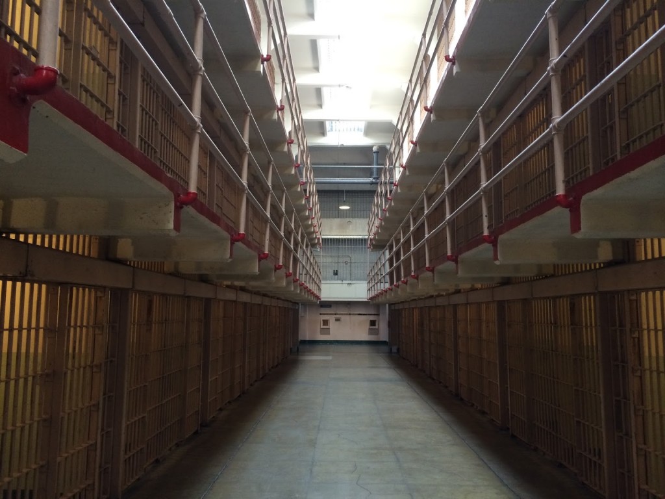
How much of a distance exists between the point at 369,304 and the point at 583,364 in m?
20.0

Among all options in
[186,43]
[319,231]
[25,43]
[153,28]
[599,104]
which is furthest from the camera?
[319,231]

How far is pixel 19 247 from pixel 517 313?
5.69 meters

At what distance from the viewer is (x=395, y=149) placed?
493 inches

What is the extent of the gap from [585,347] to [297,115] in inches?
300

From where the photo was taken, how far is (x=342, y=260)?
2383cm

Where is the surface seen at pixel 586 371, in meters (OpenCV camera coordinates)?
(2.32, 1.11, 5.05)

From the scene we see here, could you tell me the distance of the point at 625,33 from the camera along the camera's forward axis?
147 inches

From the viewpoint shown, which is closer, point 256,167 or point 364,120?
point 256,167

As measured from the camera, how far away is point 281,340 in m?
17.0

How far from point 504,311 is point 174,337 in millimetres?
4314

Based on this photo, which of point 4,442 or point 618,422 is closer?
point 4,442

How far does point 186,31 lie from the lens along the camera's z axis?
564 centimetres

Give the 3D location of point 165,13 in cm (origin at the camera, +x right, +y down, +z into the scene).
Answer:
(-86, -122, 285)

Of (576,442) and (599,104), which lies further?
(576,442)

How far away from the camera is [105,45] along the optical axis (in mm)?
3766

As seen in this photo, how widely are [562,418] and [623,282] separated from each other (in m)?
2.09

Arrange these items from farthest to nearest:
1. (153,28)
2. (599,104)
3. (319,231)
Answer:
(319,231) > (153,28) > (599,104)

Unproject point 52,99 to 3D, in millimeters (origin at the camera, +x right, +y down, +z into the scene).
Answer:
(-774, -416, 1528)

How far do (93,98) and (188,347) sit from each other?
4.30 metres

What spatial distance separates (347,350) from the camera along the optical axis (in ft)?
71.4

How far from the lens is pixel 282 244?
798 cm

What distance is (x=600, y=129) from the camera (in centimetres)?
395
